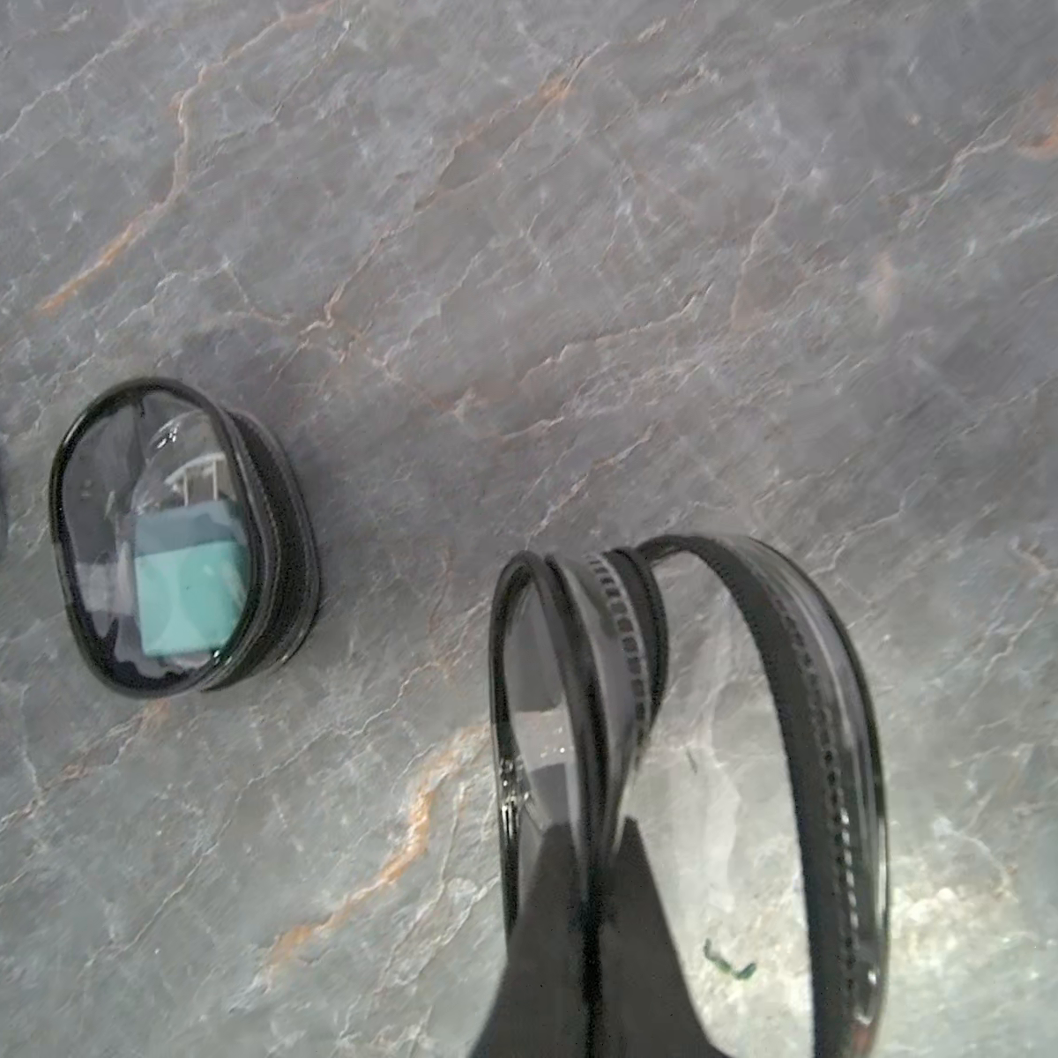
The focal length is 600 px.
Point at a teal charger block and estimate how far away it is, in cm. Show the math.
Location: (188, 541)
Opposite edges: (186, 507), (197, 653)
Apparent size = √((197 − 186)² + (653 − 507)²) = 146 px
Real size ≈ 4.6 cm
Distance from the camera = focal length × real size ÷ apparent size = 600 × 4.6 ÷ 146 = 18.9 cm
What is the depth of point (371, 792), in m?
0.217
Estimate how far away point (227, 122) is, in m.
0.257
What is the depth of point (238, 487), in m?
0.198
